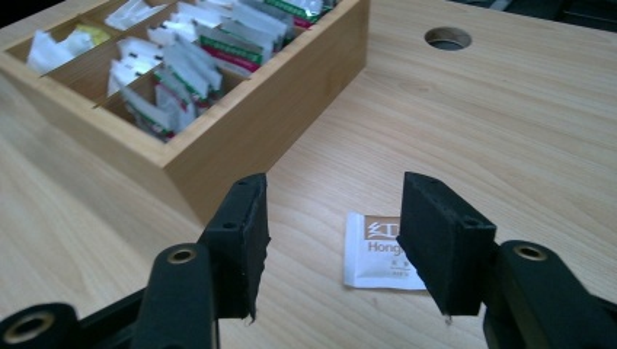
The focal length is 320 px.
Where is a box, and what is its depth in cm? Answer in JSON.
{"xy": [236, 140], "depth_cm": 20.4}
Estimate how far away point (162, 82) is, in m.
0.216
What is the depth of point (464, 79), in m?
0.303
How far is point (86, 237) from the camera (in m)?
0.228
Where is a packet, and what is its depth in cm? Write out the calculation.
Location: (380, 268)
Endpoints: (384, 286), (387, 217)
Apparent size = sqrt((387 - 384)^2 + (286 - 217)^2) = 69 px
True size ≈ 4.4 cm
Depth = focal length * true size / apparent size = 320 * 4.4 / 69 = 20.4 cm
